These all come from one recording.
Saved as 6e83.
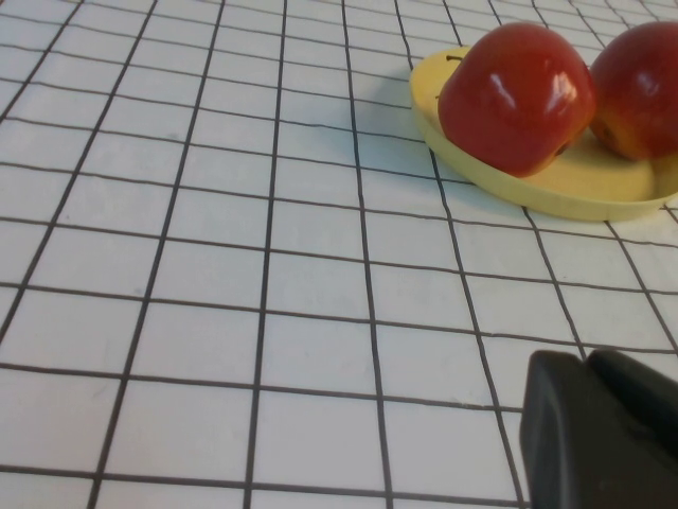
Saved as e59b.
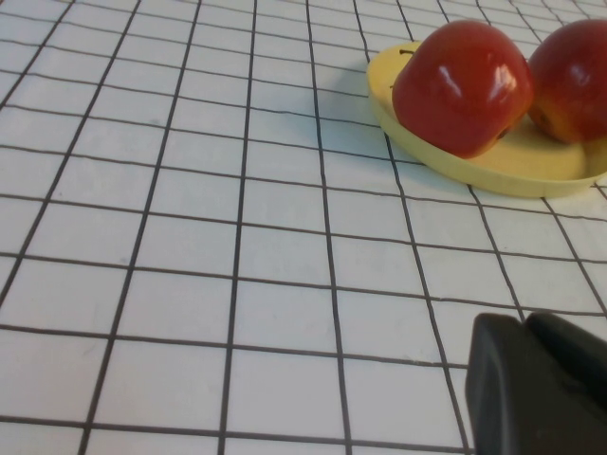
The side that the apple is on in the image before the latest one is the right.
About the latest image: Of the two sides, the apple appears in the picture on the right.
